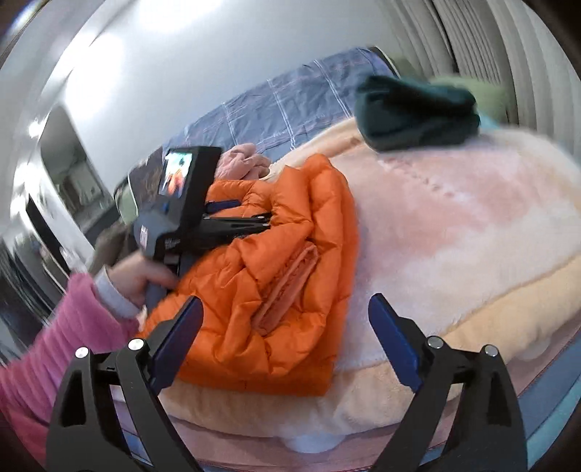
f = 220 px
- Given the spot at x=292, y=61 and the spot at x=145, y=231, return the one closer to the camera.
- The spot at x=145, y=231.
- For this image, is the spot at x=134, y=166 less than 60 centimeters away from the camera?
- No.
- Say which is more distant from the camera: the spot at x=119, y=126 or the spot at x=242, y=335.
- The spot at x=119, y=126.
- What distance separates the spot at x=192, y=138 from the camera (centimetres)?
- About 119.6 centimeters.
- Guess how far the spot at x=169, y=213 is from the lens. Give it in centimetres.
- About 18.8 centimeters.
